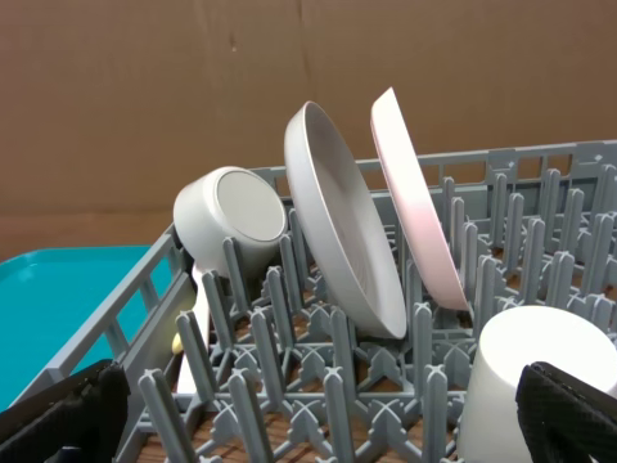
pixel column 170, row 85 range from camera: 61.8 cm
pixel column 509, row 121 range from camera: 53.2 cm
pixel column 31, row 153 range from camera: 74.1 cm
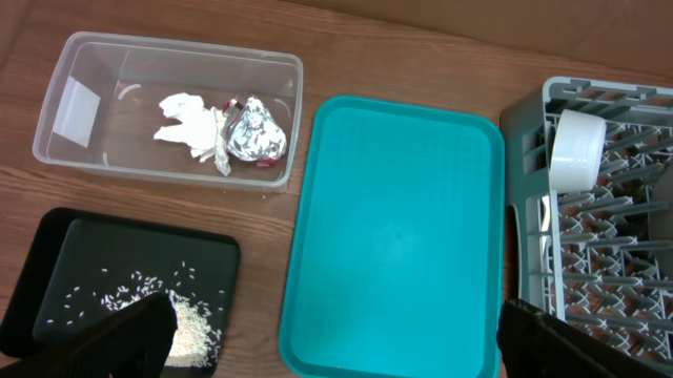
pixel column 519, row 268 range from camera: 48.1 cm
pixel column 99, row 45 range from camera: 46.0 cm
pixel column 630, row 263 range from camera: 50.7 cm
